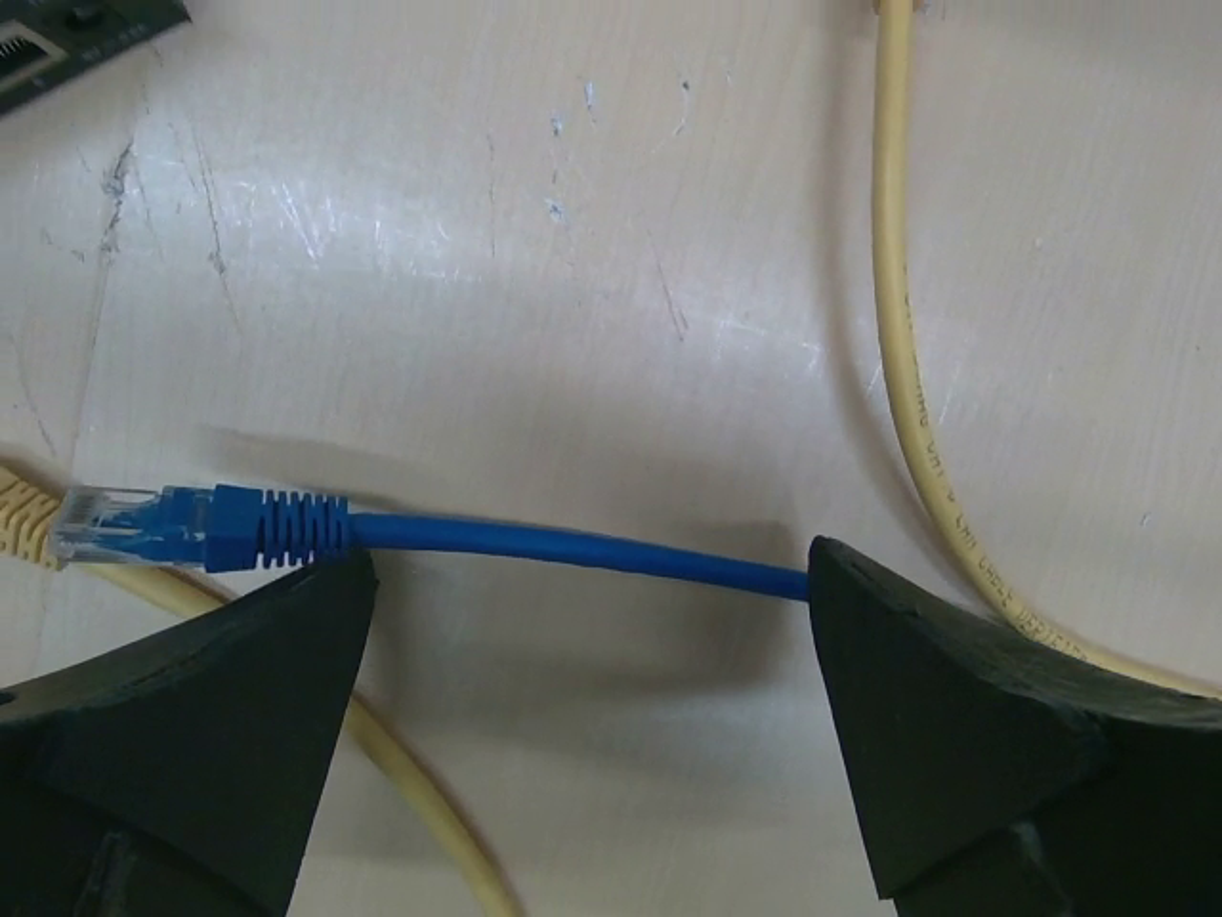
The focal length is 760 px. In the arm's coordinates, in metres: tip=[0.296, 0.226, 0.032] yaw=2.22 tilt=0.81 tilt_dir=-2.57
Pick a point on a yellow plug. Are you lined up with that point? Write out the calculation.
Yellow plug: at (27, 507)
Going straight down, the gripper lands at: (588, 559)
Offset right in the image ≈ -0.104 m
Offset up in the image ≈ 0.014 m
Image right, in the arm's axes = (cos(yaw), sin(yaw)) = (cos(2.22), sin(2.22)) = (-0.605, 0.797)
Image up, in the arm's axes = (-sin(yaw), cos(yaw)) = (-0.797, -0.605)
Move = offset right × image right + offset up × image up = -0.104 × (-0.605, 0.797) + 0.014 × (-0.797, -0.605) = (0.052, -0.091) m
New position = tip + move = (0.296, 0.226) + (0.052, -0.091) = (0.348, 0.135) m
Distance to move = √(0.052² + (-0.091)²) = 0.105 m
Lined up (within 0.02 m)? 0.105 ≥ 0.02, so no
